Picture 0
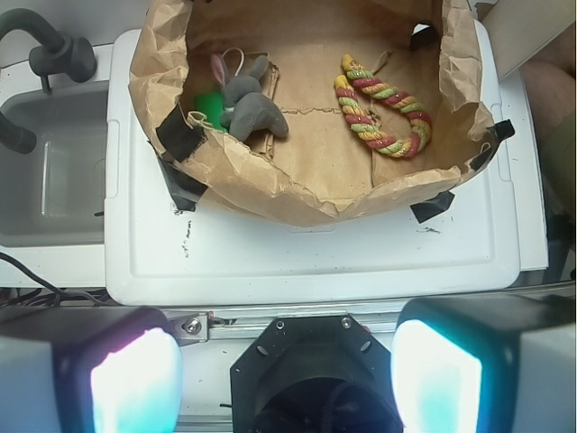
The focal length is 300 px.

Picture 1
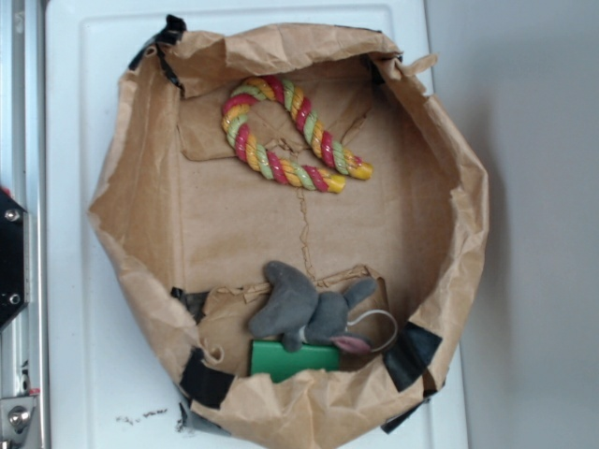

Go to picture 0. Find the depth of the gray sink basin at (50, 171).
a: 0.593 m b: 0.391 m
b
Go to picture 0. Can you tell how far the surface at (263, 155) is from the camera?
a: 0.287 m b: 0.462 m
a
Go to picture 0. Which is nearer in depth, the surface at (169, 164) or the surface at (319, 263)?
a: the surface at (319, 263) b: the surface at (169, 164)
b
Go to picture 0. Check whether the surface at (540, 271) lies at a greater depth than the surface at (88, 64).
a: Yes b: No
b
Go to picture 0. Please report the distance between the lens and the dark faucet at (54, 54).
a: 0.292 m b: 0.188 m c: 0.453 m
a
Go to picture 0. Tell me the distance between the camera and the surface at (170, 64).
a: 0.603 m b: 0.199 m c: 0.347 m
b
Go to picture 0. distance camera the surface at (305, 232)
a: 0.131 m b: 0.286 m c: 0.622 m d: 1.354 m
b
